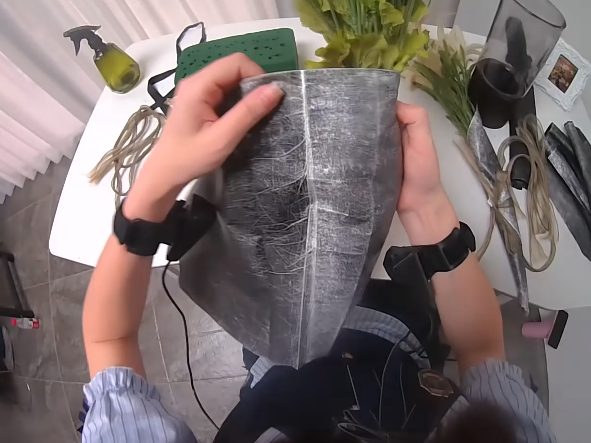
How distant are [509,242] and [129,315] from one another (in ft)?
1.58

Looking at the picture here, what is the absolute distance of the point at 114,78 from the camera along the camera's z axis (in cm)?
54.9

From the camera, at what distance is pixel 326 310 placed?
0.857 ft

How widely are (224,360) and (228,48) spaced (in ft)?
3.47

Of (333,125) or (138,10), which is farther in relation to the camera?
(138,10)

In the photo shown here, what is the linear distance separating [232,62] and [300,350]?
0.25 metres

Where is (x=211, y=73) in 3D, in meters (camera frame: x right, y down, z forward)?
(-0.054, -0.096, 0.172)

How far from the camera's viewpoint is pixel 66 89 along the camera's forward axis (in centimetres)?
96.9

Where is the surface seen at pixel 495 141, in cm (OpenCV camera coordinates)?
(34.8, -13.5, 41.9)

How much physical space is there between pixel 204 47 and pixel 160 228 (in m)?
0.42

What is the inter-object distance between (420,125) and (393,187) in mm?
57

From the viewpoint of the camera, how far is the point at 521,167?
1.230ft

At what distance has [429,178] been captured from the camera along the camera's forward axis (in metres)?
0.23

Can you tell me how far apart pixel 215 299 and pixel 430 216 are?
0.853 ft

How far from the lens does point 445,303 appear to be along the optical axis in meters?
0.29

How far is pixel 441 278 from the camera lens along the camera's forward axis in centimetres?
28.7

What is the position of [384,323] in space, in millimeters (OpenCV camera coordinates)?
(146, 168, 457)

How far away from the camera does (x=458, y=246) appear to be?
267 mm

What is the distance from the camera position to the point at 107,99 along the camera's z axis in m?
0.58
